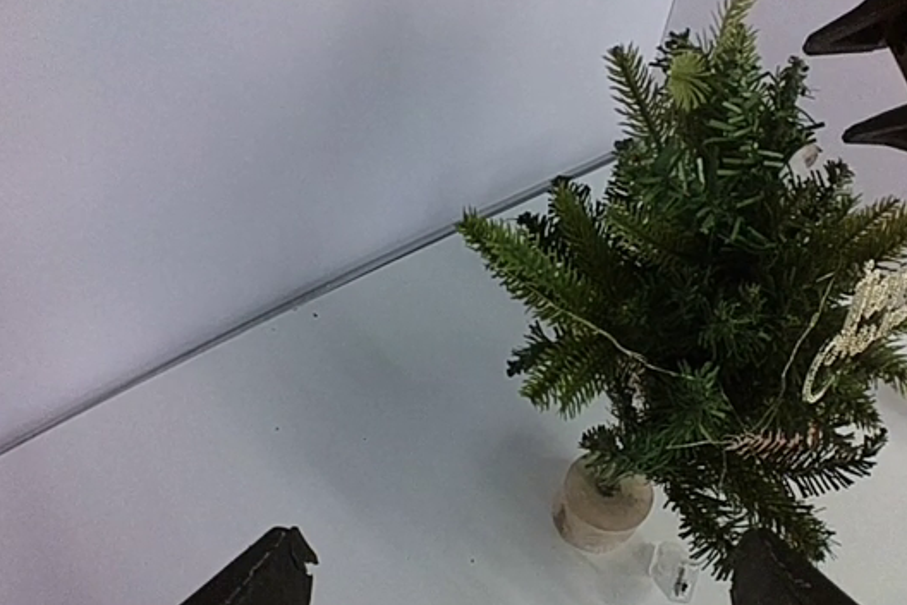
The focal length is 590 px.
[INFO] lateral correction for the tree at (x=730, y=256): right: 8.6 cm
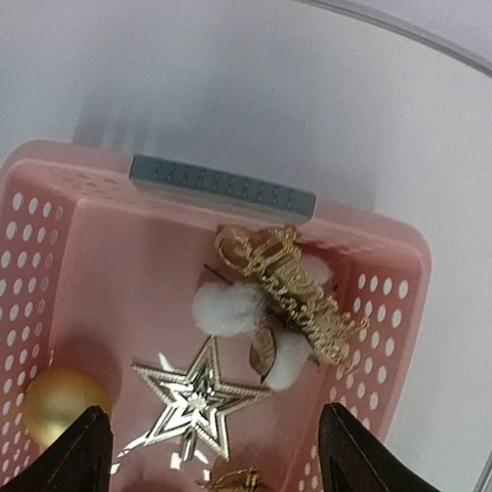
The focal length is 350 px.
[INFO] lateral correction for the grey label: right: 0.4 cm
